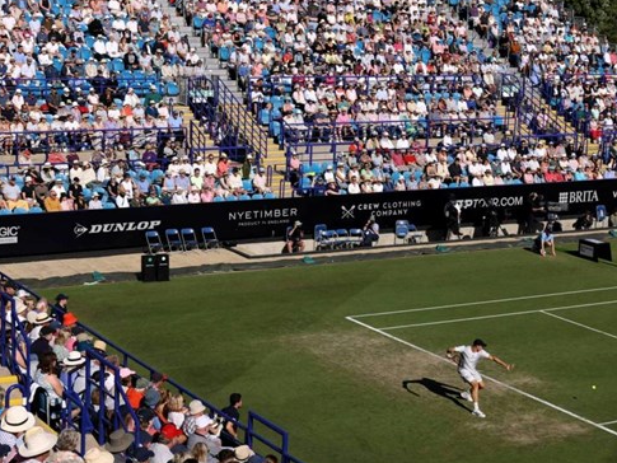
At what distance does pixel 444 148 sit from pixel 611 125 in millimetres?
9131

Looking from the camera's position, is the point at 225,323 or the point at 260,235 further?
the point at 260,235

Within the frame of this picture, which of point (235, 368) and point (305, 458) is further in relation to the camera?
point (235, 368)

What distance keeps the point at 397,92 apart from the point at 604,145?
24.0 ft

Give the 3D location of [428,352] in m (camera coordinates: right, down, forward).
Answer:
(2.39, 2.43, 25.94)

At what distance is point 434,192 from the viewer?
37.7 m

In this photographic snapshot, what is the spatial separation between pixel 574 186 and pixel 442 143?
446 cm

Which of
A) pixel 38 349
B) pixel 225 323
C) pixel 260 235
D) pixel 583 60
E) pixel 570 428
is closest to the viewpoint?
pixel 38 349

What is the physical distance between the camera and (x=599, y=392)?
2367 centimetres

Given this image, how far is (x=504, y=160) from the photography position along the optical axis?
40.6 metres

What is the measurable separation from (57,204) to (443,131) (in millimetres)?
15357

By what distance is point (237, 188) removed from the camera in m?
35.7

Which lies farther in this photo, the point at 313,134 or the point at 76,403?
the point at 313,134

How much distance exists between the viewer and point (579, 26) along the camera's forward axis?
55916 mm

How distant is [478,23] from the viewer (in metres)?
52.5

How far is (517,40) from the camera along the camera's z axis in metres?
51.5

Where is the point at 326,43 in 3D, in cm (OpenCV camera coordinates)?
(63, -662, 4642)

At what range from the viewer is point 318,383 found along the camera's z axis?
23.6m

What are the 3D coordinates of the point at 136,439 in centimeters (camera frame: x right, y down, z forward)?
(-221, 267, 1664)

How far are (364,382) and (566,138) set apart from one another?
2331 centimetres

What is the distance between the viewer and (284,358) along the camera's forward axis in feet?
82.5

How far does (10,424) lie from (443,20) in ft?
134

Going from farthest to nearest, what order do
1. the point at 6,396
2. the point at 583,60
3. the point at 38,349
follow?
the point at 583,60 → the point at 38,349 → the point at 6,396
